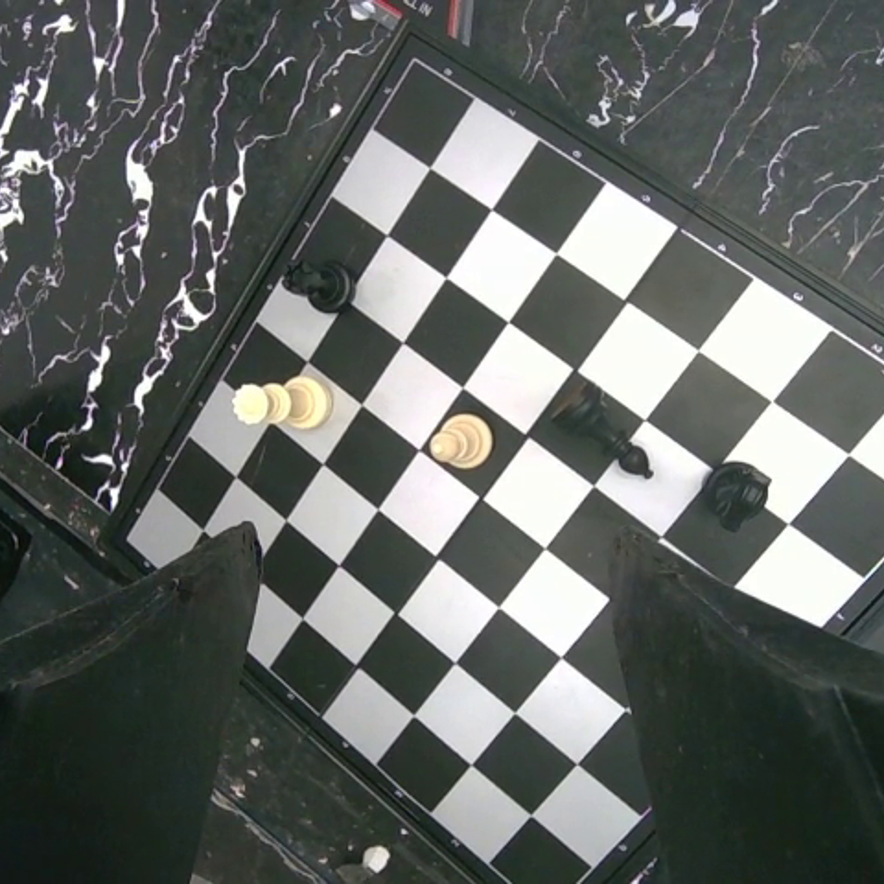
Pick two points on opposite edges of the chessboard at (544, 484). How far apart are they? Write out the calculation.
Physical size ≈ 30.2 cm
Edge pixels: (353, 761), (724, 225)
Size in pixels = √((724 - 353)² + (761 - 225)²) = 652 px
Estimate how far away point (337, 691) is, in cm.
36.1
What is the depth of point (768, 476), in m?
0.290
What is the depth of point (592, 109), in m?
0.323
